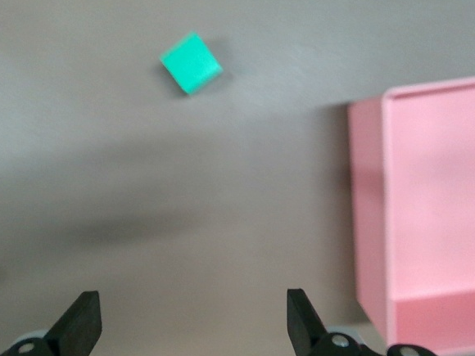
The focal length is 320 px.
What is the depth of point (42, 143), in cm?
41.2
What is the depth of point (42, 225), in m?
0.434
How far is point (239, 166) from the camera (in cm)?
42.7
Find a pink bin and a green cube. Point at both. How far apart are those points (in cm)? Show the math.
Pink bin: at (412, 134), depth ≈ 42.3 cm
Green cube: at (190, 62), depth ≈ 34.6 cm
Offset across the image ≈ 30.0 cm
Depth offset = 42.3 - 34.6 = 7.7 cm
Distance = √(offset across the image² + depth offset²) = √(30.0² + 7.7²) = 31.0 cm
